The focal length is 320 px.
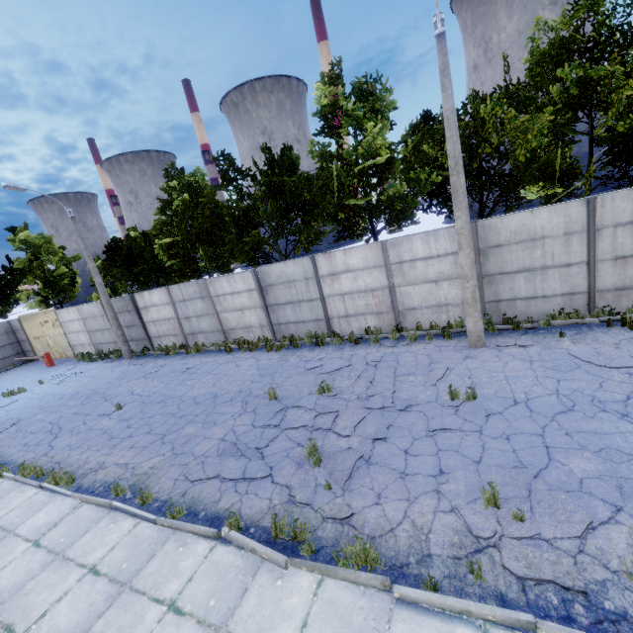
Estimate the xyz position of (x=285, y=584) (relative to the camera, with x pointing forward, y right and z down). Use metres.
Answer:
(4.42, -0.43, 3.73)

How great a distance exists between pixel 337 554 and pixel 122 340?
19.0 metres

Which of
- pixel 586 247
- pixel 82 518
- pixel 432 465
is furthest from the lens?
pixel 586 247

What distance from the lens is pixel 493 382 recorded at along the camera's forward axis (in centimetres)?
795

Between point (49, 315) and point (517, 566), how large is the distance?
97.3ft

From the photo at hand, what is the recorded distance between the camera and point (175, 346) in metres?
18.3

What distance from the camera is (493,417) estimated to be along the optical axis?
6.69 metres

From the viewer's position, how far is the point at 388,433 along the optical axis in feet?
22.9

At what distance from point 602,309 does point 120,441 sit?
15295mm

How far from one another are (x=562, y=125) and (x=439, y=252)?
6.46 meters

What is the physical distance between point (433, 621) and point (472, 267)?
8.15 m

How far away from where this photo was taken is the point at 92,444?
9.77 m

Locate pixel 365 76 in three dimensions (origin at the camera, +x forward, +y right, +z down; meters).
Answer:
(13.86, 2.14, -10.50)

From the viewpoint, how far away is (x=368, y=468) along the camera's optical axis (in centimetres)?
614

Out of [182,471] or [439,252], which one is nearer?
[182,471]

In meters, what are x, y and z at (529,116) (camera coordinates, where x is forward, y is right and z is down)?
(11.62, 7.82, -7.35)

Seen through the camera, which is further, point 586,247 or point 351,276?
point 351,276

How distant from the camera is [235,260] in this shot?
16.8 m

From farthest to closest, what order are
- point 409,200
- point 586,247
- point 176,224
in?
1. point 176,224
2. point 409,200
3. point 586,247

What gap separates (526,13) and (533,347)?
77218 millimetres

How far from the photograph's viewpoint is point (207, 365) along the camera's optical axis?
48.0 ft

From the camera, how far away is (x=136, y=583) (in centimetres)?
496

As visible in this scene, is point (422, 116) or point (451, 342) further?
point (422, 116)
